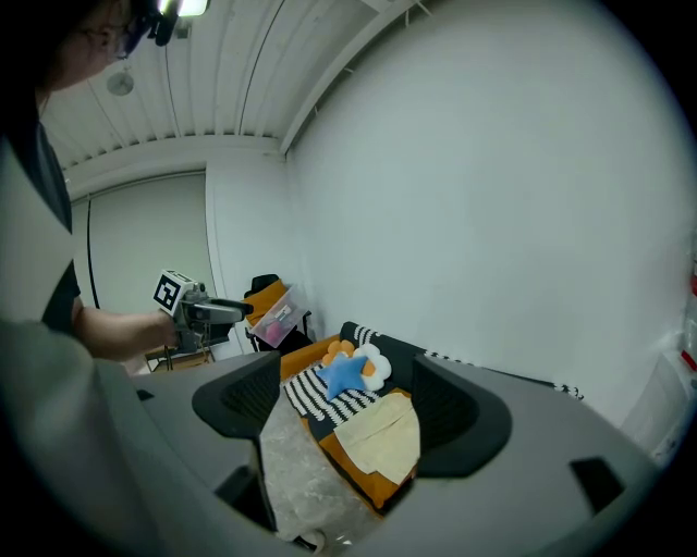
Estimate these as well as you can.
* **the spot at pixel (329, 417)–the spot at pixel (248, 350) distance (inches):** 59
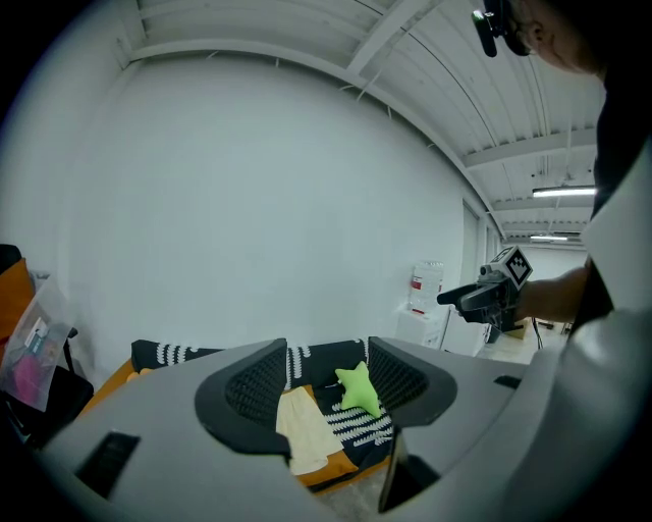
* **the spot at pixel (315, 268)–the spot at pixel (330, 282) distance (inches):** 5
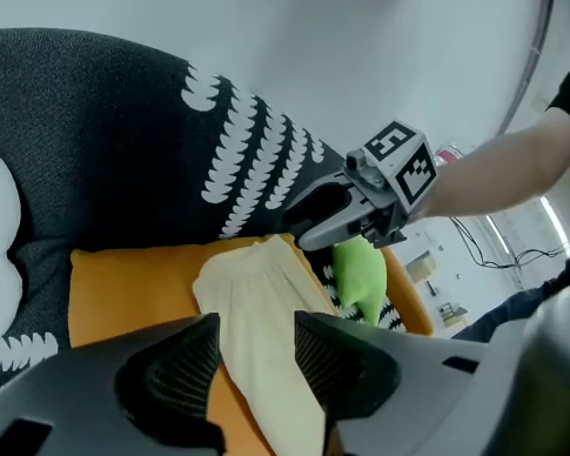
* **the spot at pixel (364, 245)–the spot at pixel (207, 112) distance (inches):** 22
